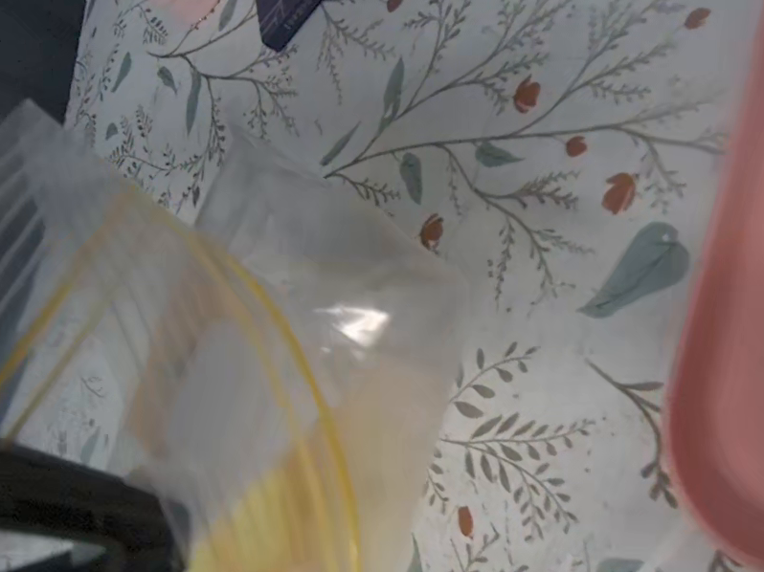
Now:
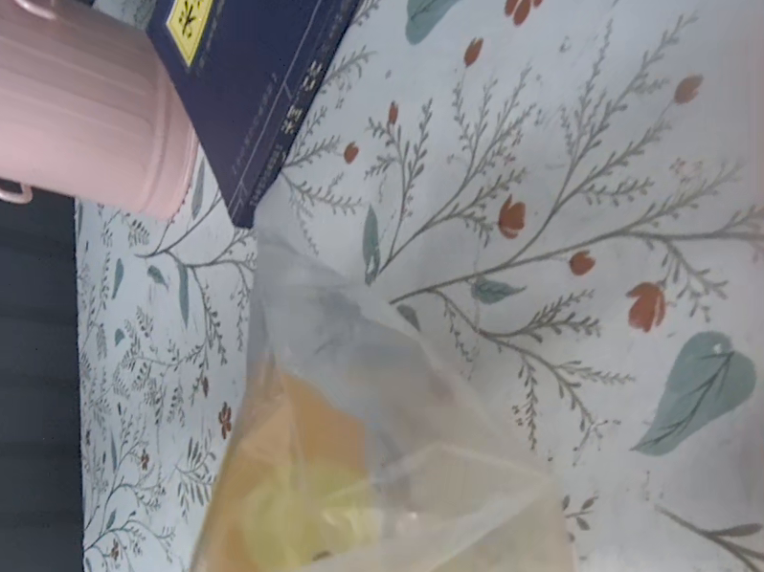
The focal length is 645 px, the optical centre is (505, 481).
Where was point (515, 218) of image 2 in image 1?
[529, 95]
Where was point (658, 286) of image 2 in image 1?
[633, 178]
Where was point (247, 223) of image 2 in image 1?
[277, 45]
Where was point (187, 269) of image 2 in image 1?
[201, 77]
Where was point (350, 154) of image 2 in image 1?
[394, 3]
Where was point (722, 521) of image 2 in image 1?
[634, 377]
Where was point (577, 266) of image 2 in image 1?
[572, 148]
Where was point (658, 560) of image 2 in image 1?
[576, 403]
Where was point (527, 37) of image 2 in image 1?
out of view
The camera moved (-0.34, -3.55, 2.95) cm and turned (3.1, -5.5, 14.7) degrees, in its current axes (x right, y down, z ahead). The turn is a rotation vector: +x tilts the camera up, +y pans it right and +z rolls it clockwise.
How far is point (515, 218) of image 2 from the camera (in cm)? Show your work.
Match in image 1: (529, 95)
Lens distortion: small, but non-square pixels can throw off triangulation
Estimated depth ≈ 18.4 cm
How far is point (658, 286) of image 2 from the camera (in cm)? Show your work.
Match in image 1: (633, 178)
Lens distortion: small, but non-square pixels can throw off triangulation
Estimated depth ≈ 15.3 cm
